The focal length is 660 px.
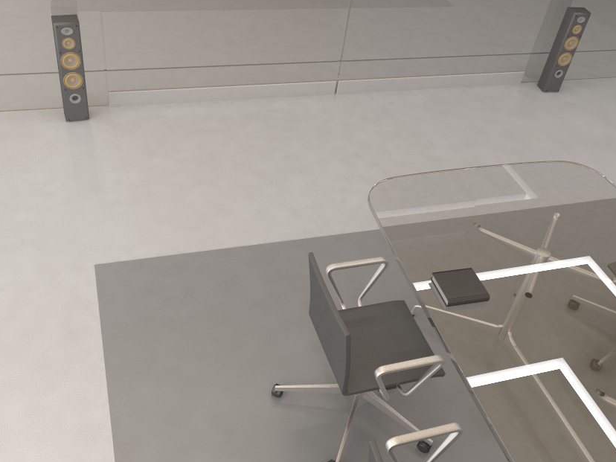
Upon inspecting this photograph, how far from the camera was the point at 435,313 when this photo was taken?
8.30 feet

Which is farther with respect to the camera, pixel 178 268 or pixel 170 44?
pixel 170 44

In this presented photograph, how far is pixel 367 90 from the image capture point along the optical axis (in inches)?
205

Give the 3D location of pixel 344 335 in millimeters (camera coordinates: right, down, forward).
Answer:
(128, 365, 2308)

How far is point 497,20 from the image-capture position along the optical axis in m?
5.15

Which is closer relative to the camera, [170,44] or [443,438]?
[443,438]

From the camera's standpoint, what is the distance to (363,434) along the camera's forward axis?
293 centimetres

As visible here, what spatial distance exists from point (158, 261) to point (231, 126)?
143 cm

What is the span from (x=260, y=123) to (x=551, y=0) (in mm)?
2550

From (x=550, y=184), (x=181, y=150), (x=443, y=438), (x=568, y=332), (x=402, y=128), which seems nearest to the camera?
(x=568, y=332)

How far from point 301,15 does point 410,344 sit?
2743 millimetres

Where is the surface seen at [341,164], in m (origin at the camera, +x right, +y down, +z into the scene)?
(0.23, -0.45, 4.45)

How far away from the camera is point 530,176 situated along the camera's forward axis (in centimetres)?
331

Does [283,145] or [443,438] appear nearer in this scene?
[443,438]

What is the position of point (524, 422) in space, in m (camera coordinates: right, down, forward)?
(0.72, 0.64, 2.21)

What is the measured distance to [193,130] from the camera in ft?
14.9

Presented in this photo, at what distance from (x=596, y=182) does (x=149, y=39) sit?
2.92 m

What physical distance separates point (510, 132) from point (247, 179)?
7.04 feet

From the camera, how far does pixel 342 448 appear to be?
2.76 m

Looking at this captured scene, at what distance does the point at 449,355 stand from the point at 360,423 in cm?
75

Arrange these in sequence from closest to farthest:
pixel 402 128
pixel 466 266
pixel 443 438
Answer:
pixel 466 266
pixel 443 438
pixel 402 128

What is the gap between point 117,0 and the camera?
4151mm

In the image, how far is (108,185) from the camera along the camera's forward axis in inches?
157
